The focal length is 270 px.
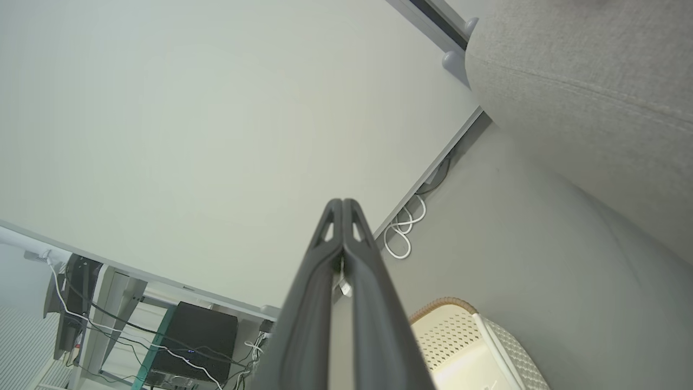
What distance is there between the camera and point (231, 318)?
6.591 ft

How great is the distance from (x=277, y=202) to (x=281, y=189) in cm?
4.3

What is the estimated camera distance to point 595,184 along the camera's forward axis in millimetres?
252

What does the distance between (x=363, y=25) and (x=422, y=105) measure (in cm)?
22.9

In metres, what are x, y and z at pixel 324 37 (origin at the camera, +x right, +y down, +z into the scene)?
(-0.040, -0.329, 0.552)

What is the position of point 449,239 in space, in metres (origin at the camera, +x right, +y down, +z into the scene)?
(0.270, 0.117, 0.674)

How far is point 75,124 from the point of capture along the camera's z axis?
569 mm

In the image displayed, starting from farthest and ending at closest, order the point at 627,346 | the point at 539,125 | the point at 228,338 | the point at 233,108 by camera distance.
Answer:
the point at 228,338 → the point at 233,108 → the point at 627,346 → the point at 539,125

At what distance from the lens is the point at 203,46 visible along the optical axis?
0.53 m

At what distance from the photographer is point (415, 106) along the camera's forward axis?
652mm

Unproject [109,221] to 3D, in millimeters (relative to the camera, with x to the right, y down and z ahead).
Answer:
(-631, 74, 696)

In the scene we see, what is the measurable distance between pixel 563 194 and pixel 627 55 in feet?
1.34

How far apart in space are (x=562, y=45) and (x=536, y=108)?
0.06 metres

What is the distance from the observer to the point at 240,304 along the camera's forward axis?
0.91 metres

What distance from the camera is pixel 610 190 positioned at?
23.3 centimetres

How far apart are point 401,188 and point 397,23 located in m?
0.41

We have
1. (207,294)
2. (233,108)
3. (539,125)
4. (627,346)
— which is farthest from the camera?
(207,294)

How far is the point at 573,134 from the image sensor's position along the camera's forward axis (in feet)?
0.72

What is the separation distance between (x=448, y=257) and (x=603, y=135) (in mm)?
510

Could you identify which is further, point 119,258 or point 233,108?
point 119,258

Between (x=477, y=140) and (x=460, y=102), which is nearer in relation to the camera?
(x=460, y=102)

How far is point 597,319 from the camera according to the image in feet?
1.21

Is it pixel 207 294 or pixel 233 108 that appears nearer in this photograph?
pixel 233 108
